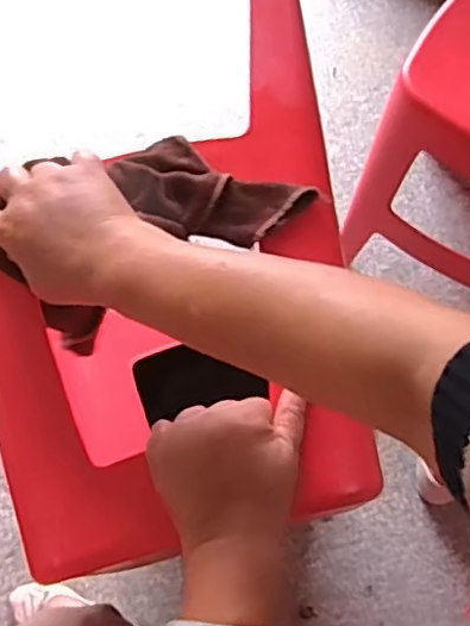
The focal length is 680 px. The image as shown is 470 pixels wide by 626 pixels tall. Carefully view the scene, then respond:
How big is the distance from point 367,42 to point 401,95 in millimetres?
708

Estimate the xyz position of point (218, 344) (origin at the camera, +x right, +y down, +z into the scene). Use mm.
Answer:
(-9, 18, 397)

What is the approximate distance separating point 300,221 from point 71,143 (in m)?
1.03

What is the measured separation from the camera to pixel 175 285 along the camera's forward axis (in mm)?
403

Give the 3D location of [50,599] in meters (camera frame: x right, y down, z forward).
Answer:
(-0.269, 0.419, 1.048)

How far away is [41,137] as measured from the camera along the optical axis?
1451 mm

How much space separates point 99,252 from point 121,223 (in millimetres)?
31

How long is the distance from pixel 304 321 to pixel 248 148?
0.26 meters

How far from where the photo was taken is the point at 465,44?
2.781 ft

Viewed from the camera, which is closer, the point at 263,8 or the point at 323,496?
the point at 323,496

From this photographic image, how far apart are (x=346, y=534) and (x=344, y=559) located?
3.6cm

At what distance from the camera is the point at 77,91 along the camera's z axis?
145.4 centimetres

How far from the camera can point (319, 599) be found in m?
1.04

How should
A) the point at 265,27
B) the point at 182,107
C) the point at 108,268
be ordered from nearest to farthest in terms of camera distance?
the point at 108,268, the point at 265,27, the point at 182,107

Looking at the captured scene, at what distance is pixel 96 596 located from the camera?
1090 mm

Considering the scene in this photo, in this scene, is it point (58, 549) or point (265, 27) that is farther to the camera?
point (265, 27)

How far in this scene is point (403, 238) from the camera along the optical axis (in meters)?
1.03

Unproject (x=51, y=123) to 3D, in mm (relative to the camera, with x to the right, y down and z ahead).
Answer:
(-386, -403, 1450)

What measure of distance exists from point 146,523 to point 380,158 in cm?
64.2

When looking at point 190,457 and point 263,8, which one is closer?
point 190,457

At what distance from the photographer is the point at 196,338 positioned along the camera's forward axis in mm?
407

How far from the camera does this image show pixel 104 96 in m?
1.45

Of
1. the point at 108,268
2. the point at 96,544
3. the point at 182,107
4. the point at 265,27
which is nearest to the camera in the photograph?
the point at 108,268
